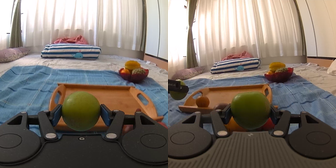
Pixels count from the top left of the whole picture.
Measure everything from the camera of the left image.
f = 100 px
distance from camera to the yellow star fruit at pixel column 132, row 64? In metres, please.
I'd say 0.640 m.
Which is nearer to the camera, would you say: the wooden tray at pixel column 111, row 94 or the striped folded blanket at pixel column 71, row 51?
The wooden tray, it seems.
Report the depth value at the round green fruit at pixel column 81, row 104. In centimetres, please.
I'd estimate 12.3 cm.
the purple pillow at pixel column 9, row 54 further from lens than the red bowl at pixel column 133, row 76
yes
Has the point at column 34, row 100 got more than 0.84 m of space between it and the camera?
no
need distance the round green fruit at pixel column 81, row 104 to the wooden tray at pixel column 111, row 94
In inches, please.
Somewhere around 13.2 in.
